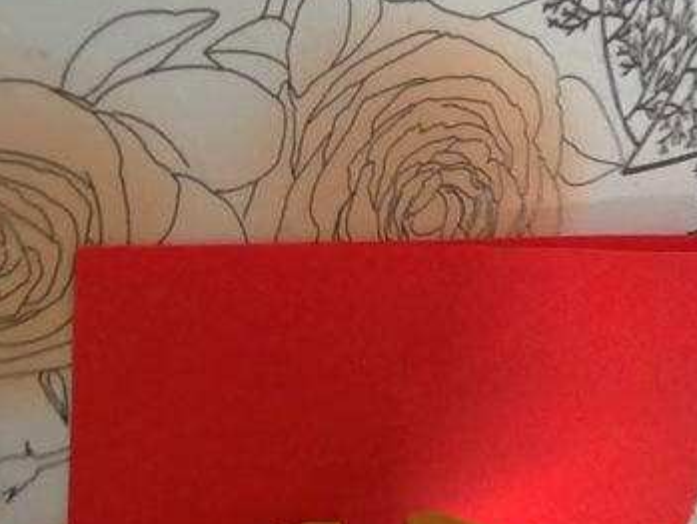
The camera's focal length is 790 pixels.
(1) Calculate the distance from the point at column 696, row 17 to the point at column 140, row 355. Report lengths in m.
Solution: 0.075 meters
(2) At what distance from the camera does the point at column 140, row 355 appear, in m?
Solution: 0.073 meters
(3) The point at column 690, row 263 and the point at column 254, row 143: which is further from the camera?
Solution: the point at column 690, row 263
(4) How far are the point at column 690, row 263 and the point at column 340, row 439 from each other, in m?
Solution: 0.051 meters
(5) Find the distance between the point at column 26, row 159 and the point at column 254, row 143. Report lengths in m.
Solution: 0.020 meters
